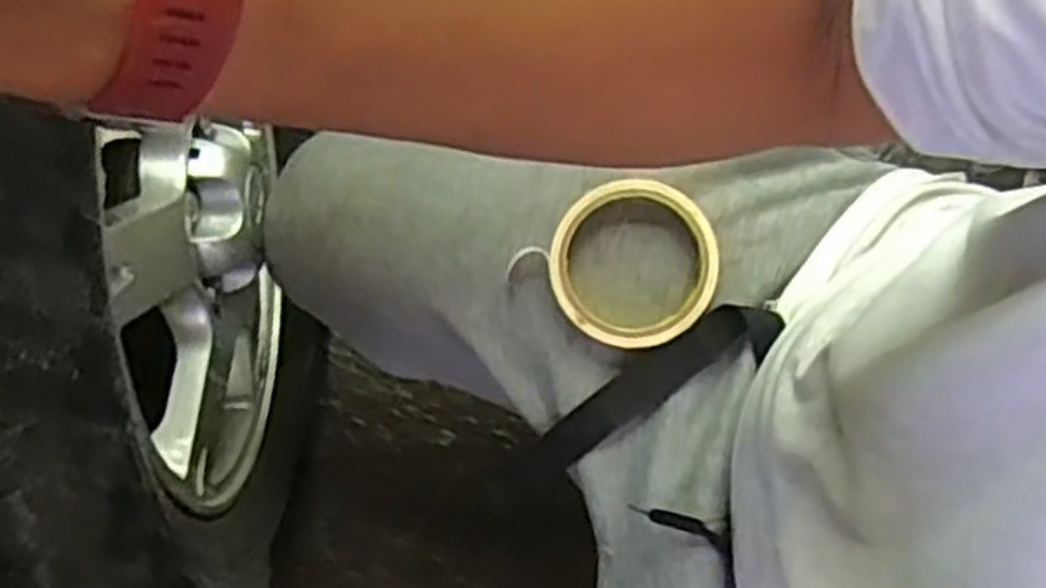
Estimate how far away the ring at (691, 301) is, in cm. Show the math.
Edges: (548, 263), (719, 263)
Real size ≈ 9.8 cm
Size in the image = 719 − 548 = 171 px
Focal length ≈ 1000 px
Distance = focal length × real size / size in the image = 1000 × 9.8 / 171 = 57.3 cm
